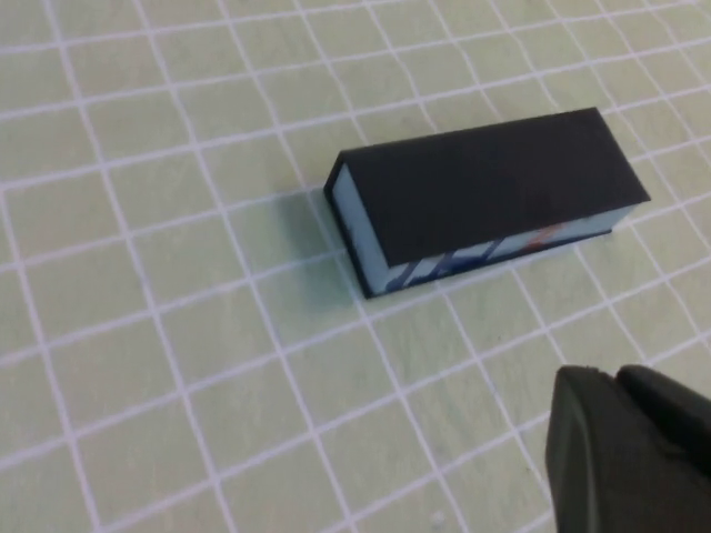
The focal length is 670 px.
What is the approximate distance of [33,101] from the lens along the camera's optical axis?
37.2cm

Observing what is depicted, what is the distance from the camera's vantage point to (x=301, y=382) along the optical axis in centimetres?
31.8

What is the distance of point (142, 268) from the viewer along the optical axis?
34.4 cm

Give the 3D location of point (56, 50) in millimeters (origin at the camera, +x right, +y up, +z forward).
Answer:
(-170, 130, 390)

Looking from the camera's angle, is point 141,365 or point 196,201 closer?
point 141,365

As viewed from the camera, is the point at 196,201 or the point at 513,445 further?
the point at 196,201

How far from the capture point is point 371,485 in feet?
0.983

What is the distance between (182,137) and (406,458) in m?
0.217

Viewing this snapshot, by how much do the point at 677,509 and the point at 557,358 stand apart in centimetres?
29.0

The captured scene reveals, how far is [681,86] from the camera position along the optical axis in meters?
0.483

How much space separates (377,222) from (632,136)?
0.224 m

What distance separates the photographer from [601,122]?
391 millimetres

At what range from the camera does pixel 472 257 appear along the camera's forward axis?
1.139 ft

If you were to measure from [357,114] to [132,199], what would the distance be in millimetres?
136

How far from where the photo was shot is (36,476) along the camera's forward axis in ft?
0.955

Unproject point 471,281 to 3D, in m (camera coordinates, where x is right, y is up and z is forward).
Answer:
(0.065, -0.003, 0.364)

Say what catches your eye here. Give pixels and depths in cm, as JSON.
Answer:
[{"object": "whole case", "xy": [483, 200], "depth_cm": 34.3}]

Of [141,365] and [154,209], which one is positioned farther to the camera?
[154,209]
